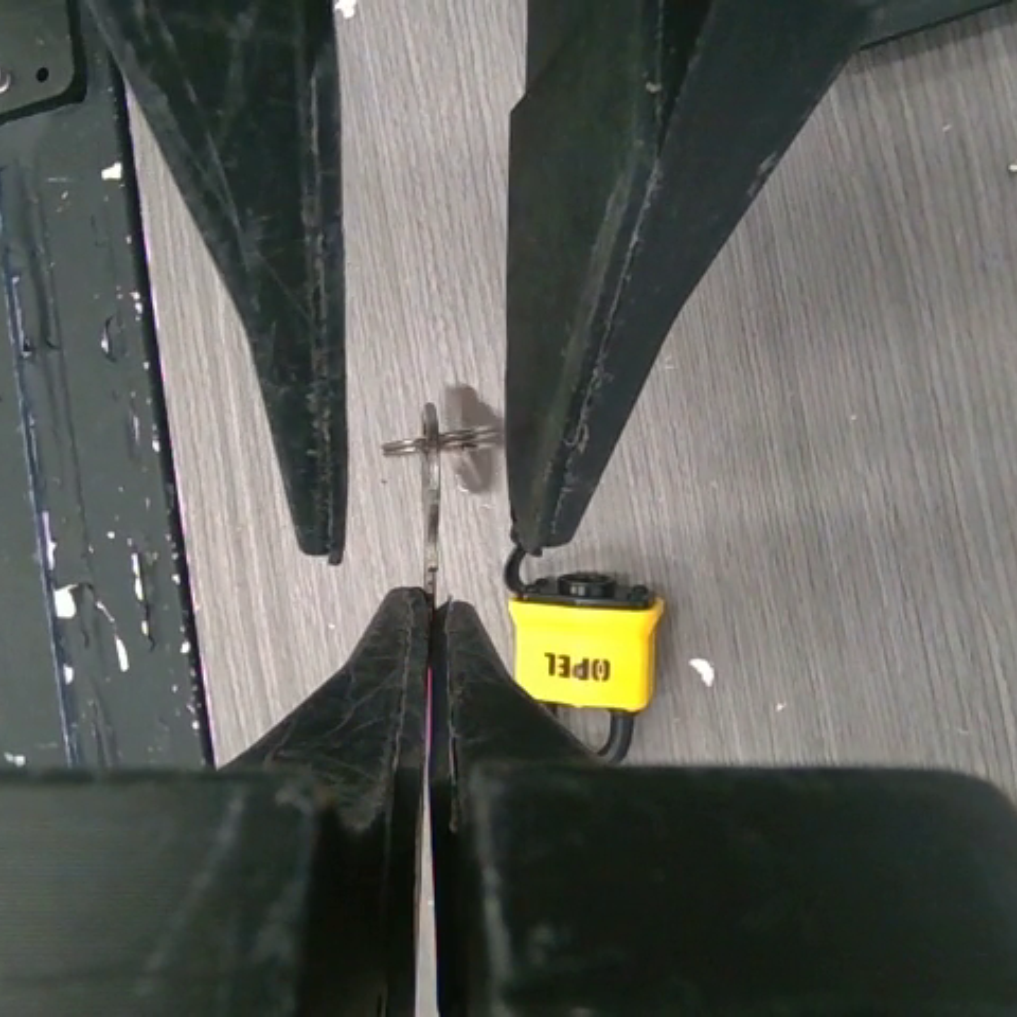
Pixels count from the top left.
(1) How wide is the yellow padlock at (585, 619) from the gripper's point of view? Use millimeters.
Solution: About 44 millimeters.
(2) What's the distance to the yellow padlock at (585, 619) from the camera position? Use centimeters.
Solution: Approximately 29.5 centimeters.
